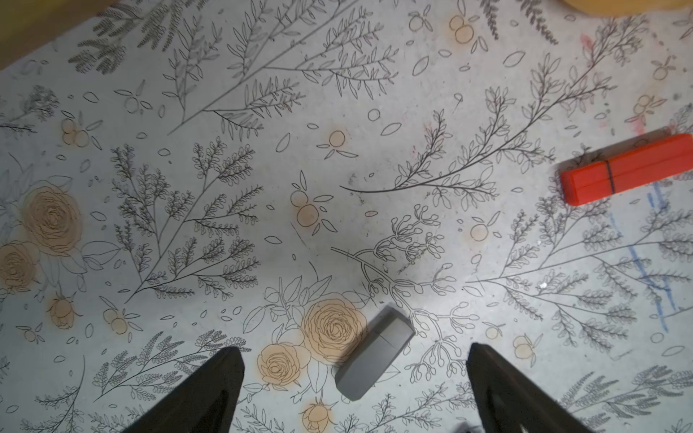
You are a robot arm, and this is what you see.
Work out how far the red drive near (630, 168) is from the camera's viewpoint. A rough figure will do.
around 5 inches
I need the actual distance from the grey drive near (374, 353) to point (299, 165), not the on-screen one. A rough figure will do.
around 4 inches
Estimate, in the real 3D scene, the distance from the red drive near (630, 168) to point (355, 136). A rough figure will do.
around 5 inches
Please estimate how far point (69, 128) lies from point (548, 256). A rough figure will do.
around 11 inches
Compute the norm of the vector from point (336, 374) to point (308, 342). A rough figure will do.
around 1 inch
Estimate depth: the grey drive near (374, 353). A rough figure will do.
around 5 inches
